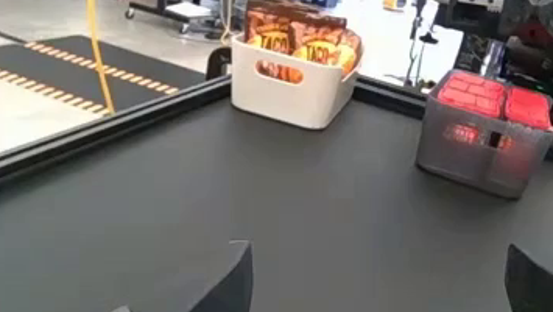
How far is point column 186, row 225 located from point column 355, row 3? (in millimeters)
4058 mm.
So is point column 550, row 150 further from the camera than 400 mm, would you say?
Yes.
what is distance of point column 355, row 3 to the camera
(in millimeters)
4164 mm.
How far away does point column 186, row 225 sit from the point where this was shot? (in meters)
0.387 m.
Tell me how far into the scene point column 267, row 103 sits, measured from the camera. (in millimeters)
567 mm.
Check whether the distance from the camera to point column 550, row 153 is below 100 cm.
Yes.
